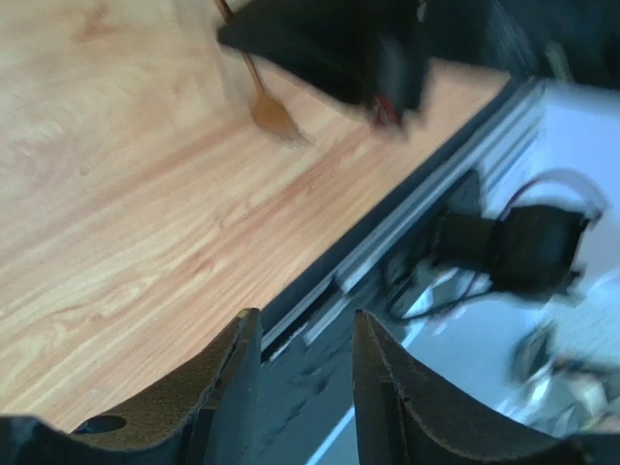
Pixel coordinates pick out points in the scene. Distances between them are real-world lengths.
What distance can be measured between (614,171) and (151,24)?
66.3 cm

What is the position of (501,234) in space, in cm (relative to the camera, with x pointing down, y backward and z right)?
(0.2, -48.6, 17.4)

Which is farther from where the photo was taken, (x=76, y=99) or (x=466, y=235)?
(x=466, y=235)

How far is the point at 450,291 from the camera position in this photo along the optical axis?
0.585 meters

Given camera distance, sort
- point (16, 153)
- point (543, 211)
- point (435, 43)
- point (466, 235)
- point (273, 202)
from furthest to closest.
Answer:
1. point (466, 235)
2. point (543, 211)
3. point (273, 202)
4. point (16, 153)
5. point (435, 43)

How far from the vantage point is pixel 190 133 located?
303 mm

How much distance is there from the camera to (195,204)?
1.033ft

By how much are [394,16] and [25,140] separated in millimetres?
166

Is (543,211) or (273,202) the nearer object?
(273,202)

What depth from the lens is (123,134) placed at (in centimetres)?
27.2

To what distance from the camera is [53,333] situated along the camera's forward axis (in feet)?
0.855

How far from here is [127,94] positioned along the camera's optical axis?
0.270 meters

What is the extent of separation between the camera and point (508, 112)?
64.6 centimetres

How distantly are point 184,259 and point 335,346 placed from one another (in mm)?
181

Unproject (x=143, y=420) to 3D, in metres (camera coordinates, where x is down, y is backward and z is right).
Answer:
(0.026, -0.072, -0.023)

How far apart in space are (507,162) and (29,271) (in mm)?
573

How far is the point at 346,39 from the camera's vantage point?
221 mm

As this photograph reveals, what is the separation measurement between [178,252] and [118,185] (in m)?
0.056

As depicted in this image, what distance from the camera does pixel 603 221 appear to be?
1.445 ft

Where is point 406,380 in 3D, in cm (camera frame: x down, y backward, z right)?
(2.6, -9.4, 1.7)

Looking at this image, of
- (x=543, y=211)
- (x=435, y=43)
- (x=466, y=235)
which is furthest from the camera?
(x=466, y=235)

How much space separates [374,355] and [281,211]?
270 millimetres

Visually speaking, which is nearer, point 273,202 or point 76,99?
point 76,99
